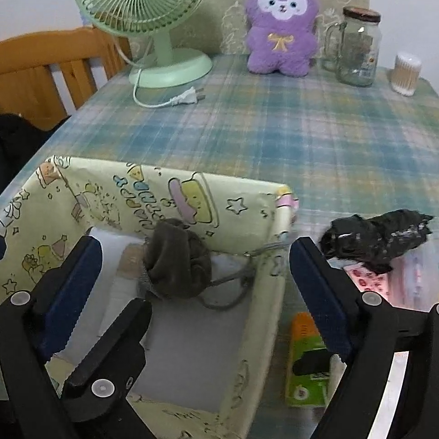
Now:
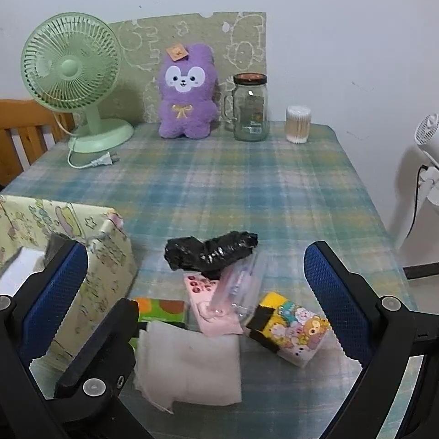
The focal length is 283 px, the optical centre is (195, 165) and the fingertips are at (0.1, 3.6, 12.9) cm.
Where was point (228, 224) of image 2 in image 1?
[372, 194]
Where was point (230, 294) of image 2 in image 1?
[414, 297]
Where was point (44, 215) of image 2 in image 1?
[142, 191]
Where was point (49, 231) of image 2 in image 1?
[147, 213]
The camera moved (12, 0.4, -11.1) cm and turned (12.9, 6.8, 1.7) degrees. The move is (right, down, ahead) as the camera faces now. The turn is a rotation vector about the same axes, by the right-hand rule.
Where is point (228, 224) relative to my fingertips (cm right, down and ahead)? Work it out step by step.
Match in image 1: (372, 194)
Lens distortion: too large to triangulate
Estimated depth ≈ 38.7 cm
Right of the camera ≈ 4.6 cm
Down from the camera ≈ 8.2 cm
Offset = (right, down, depth) - fingertips = (4.6, 8.2, 38.7) - (0.1, 3.6, 12.9) = (4.5, 4.6, 25.8) cm
Between the fingers? no
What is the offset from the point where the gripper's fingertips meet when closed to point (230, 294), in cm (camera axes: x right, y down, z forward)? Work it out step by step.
Match in image 1: (414, 297)
Lens distortion: too large to triangulate
Estimated depth ≈ 25.2 cm
Right of the camera ≈ 3.5 cm
Down from the camera ≈ 12.4 cm
Offset = (right, down, depth) - fingertips = (3.5, 12.4, 25.2) - (0.1, 3.6, 12.9) = (3.4, 8.8, 12.3) cm
Between the fingers? no
